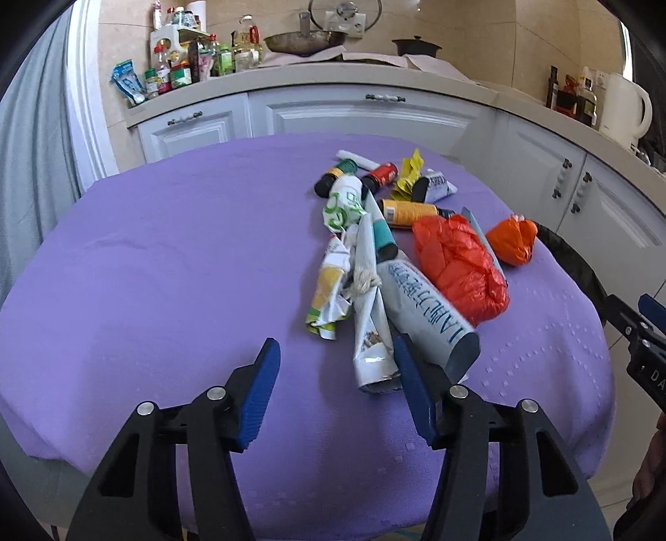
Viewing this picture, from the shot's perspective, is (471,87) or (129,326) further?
(471,87)

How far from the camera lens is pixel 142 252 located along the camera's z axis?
7.58 inches

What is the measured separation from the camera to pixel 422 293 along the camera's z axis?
0.385ft

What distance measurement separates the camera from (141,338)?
0.13m

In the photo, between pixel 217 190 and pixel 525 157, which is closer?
pixel 217 190

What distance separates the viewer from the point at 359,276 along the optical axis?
0.463ft

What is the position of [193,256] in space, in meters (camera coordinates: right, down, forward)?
(-0.117, -0.019, 0.185)

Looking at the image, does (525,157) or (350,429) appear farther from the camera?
(525,157)

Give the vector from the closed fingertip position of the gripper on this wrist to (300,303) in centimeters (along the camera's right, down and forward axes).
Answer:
(-2.1, -2.1, 2.3)

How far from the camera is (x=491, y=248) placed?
0.18 meters

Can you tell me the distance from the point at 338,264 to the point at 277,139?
39.1cm

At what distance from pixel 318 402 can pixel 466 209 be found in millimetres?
196

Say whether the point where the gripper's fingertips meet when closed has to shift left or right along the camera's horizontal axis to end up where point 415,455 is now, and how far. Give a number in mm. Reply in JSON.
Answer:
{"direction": "right", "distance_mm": 35}

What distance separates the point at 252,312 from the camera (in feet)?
0.48

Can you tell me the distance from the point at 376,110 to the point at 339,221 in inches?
24.92

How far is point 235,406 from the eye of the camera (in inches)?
2.82

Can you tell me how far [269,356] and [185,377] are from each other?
5.8 centimetres

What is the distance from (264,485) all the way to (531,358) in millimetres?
163

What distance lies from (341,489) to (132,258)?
0.25m

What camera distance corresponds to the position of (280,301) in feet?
0.51

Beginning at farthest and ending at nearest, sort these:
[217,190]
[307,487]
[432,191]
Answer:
1. [217,190]
2. [432,191]
3. [307,487]

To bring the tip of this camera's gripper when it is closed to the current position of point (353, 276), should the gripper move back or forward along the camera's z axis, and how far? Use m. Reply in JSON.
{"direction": "forward", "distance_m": 0.019}

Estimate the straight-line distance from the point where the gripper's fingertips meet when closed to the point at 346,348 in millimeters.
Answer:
6

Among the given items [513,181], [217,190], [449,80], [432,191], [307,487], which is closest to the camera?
[307,487]

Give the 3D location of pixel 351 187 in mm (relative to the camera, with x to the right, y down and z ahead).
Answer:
(14, -81, 212)

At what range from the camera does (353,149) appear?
377 millimetres

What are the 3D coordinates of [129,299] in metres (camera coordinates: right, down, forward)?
(-0.162, 0.015, 0.151)
